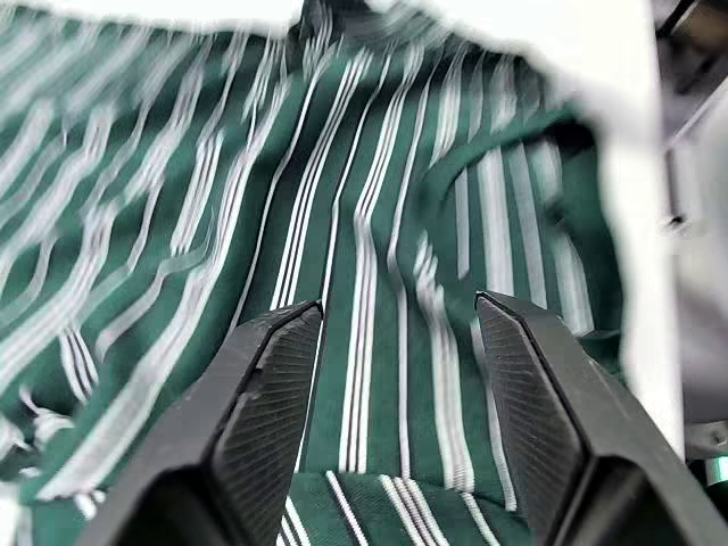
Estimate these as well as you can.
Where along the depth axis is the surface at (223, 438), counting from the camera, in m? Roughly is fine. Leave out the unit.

0.05

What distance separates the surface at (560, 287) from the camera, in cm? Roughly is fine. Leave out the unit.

20

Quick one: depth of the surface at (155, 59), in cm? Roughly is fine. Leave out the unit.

28

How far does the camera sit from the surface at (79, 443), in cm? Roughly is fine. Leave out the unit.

15

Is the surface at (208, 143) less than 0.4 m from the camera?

yes

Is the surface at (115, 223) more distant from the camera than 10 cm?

yes

